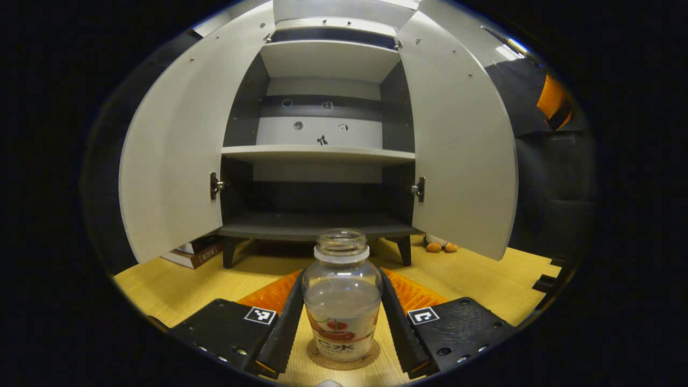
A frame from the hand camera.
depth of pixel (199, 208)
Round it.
Pixel (199, 208) sits about 22 cm away.
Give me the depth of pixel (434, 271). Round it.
Roughly 37 cm from the viewpoint.
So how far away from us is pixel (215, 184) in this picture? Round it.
Maybe 28 cm.
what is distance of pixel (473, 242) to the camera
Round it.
It's about 20 cm away.
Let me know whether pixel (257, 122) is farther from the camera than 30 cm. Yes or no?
Yes.
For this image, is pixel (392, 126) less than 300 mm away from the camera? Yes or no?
No.
